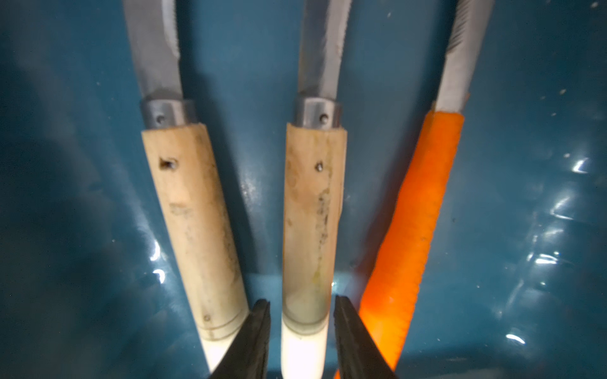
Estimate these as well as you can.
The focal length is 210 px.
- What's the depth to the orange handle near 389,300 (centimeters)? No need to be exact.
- 10 cm
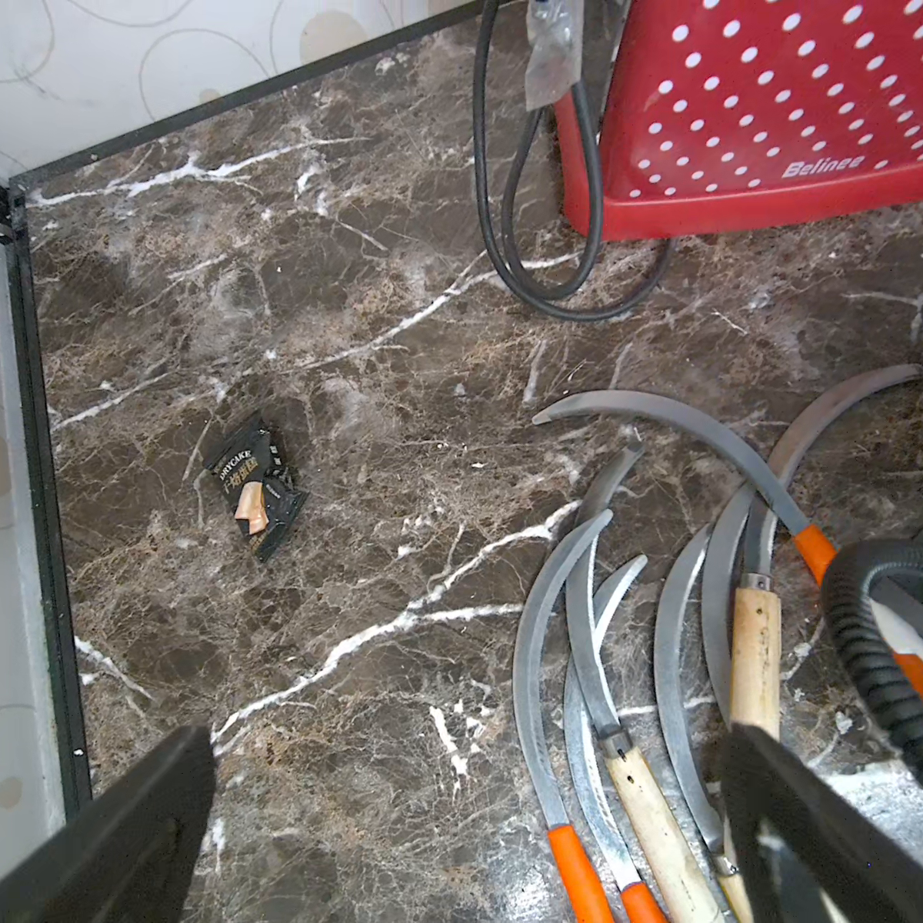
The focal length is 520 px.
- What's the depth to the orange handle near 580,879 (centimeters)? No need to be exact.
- 28 cm
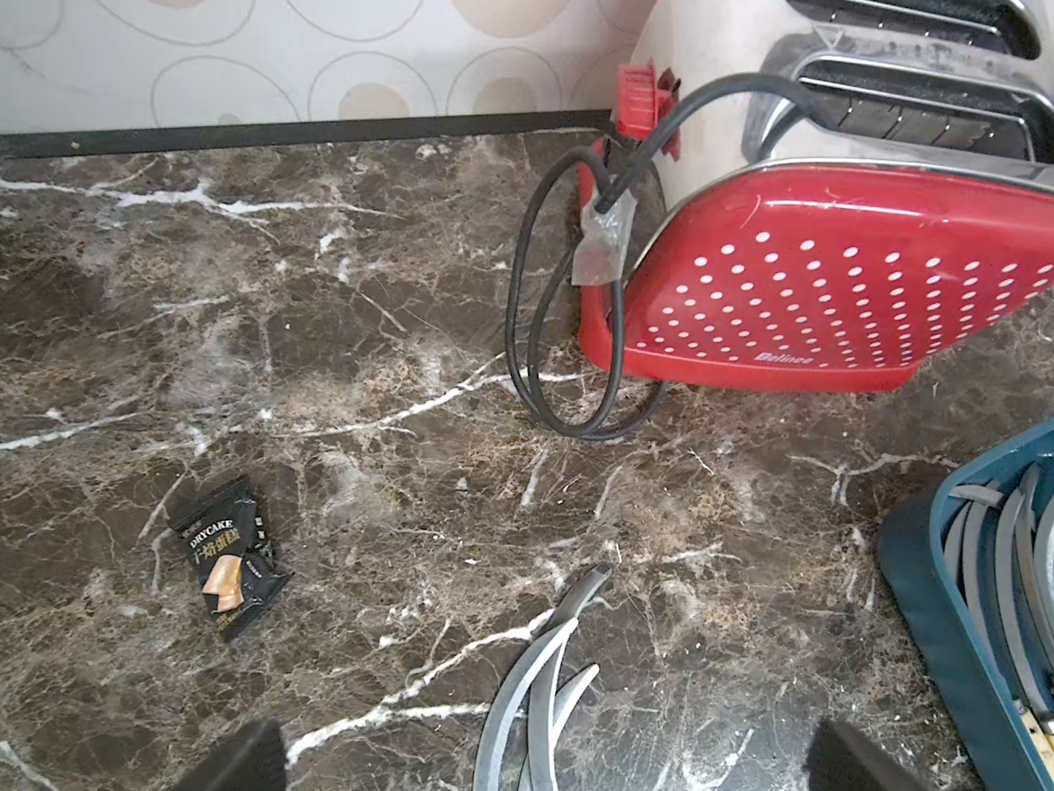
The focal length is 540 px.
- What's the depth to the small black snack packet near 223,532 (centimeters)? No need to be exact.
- 32 cm
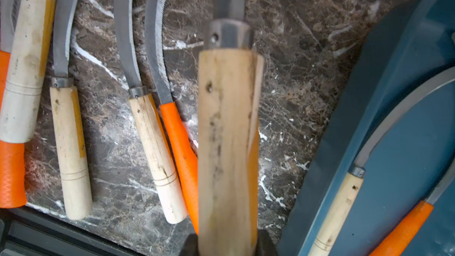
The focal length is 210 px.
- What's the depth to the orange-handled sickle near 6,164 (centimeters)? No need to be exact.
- 21 cm
